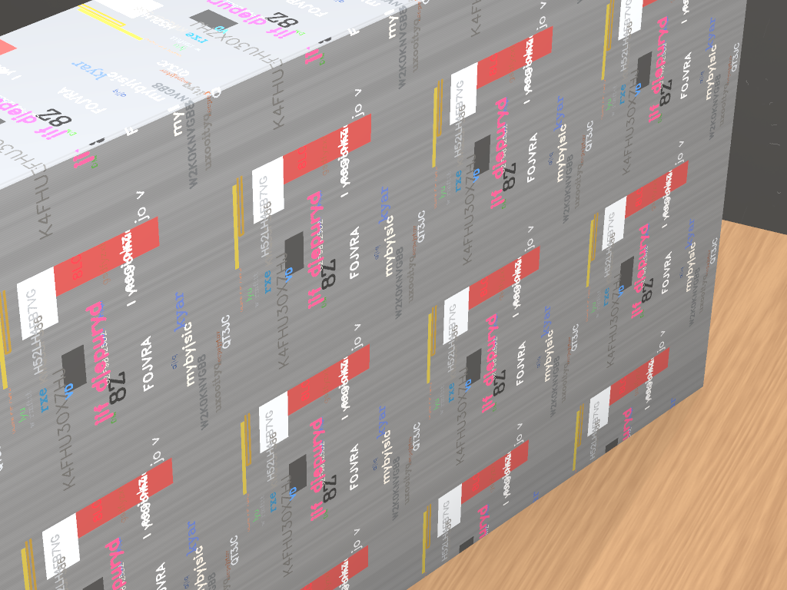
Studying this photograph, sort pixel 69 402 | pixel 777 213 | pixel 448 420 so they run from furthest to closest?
pixel 777 213
pixel 448 420
pixel 69 402

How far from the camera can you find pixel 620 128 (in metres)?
0.603

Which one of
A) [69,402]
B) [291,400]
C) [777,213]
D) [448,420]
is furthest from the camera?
[777,213]

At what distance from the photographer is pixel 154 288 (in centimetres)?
48.5

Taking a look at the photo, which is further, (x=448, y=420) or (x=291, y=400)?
(x=448, y=420)

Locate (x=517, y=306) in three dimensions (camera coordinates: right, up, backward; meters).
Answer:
(0.035, -0.003, -0.600)

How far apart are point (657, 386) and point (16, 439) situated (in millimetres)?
267

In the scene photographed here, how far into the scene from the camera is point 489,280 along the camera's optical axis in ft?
1.918

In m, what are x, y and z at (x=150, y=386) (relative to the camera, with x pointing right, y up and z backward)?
(-0.057, -0.021, -0.498)

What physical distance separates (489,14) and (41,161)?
140 mm

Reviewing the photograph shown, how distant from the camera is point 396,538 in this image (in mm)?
602

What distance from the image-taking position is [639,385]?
67.1cm

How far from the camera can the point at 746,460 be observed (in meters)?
0.671

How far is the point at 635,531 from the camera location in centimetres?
64.1

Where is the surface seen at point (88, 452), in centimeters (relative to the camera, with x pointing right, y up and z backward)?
(-7.0, -3.6, -49.1)

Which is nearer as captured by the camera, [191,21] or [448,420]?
[191,21]

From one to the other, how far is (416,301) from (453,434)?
0.182 feet

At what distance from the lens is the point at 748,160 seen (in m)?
1.061

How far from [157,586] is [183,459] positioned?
0.036m

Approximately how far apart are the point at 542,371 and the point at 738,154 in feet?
1.524

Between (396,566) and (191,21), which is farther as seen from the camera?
(396,566)

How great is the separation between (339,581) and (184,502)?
80 mm

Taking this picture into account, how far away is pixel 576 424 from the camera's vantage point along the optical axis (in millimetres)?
651
